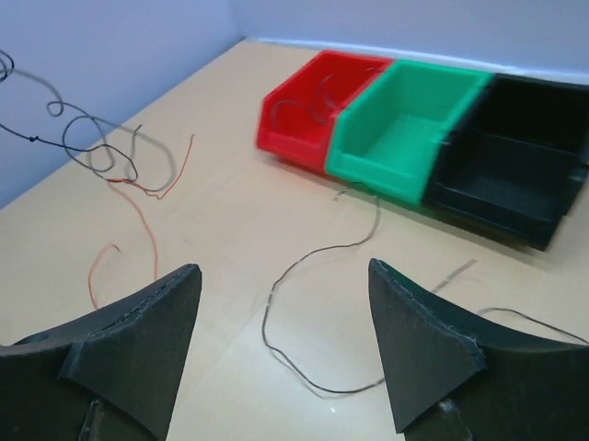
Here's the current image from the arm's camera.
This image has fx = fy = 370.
Along the depth axis, the point at 435,53 lies beyond the point at 469,76 by 20.3 cm.
From the camera's viewpoint, the closer of the point at 528,163 and the point at 73,111 is the point at 528,163.
Seen from the camera, the point at 170,226 lies at a depth of 47.8 cm.
Relative to the camera, the point at 275,355 sits at a depth of 33.5 cm.
